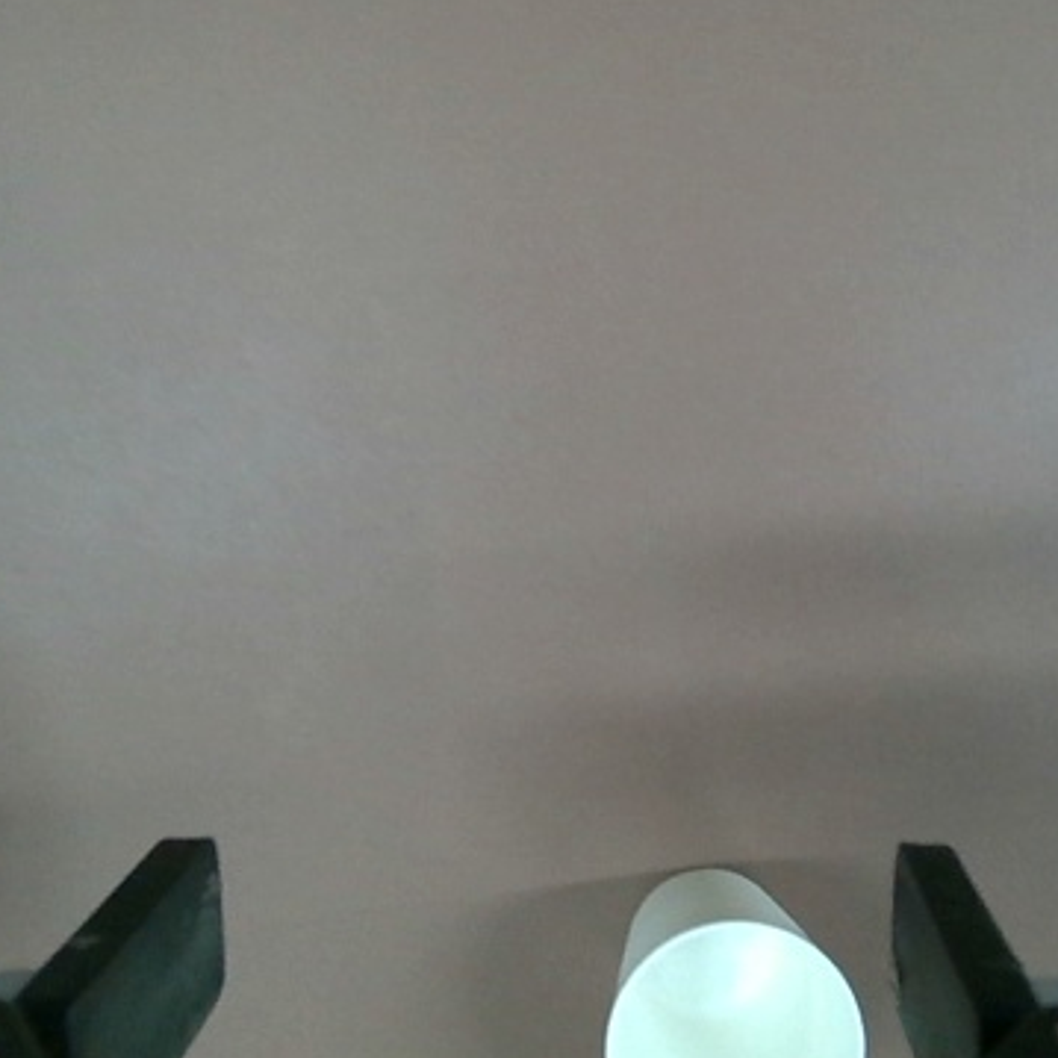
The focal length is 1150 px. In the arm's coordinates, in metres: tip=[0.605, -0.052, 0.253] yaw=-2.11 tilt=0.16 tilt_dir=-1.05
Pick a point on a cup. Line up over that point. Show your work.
Cup: at (714, 982)
Going straight down, the gripper lands at: (546, 682)
Gap right in the image ≈ 0.058 m
Gap up in the image ≈ -0.105 m
Image right, in the arm's axes = (cos(yaw), sin(yaw)) = (cos(-2.11), sin(-2.11)) = (-0.513, -0.858)
Image up, in the arm's axes = (-sin(yaw), cos(yaw)) = (0.858, -0.513)
Move = gap right · image right + gap up · image up = 0.058 · (-0.513, -0.858) + (-0.105) · (0.858, -0.513) = (-0.120, 0.004) m
Target = tip + move = (0.605, -0.052) + (-0.120, 0.004) = (0.485, -0.048) m
Distance to move = √((-0.120)² + 0.004²) = 0.120 m
Lined up before moving (within 0.02 m)? 0.120 ≥ 0.02, so no
